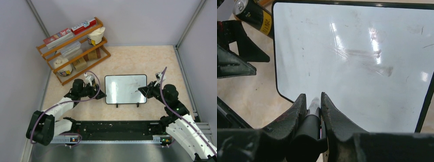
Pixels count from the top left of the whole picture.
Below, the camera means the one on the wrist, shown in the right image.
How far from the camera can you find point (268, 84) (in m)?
0.461

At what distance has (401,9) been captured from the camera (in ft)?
0.621

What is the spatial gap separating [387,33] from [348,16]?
5.6 centimetres

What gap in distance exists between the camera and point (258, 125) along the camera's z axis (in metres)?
0.436

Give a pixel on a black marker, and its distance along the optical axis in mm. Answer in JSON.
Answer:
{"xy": [310, 120], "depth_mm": 92}

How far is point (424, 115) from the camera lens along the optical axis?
20.7 centimetres

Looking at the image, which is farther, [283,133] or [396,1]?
[396,1]

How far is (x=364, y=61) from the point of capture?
0.234 m

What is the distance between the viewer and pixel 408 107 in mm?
216

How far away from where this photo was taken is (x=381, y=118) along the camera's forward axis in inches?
9.65

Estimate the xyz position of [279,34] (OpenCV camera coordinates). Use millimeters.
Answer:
(-92, -95, 336)

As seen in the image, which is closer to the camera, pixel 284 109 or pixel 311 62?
pixel 311 62

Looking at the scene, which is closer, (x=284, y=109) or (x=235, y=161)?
(x=235, y=161)

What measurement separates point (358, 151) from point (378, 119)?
23.0cm

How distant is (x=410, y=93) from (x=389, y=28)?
83 mm

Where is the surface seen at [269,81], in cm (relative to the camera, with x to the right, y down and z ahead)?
(-15.2, 0.2, 46.2)

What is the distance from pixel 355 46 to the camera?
0.768ft

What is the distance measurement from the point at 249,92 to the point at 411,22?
1.473 ft
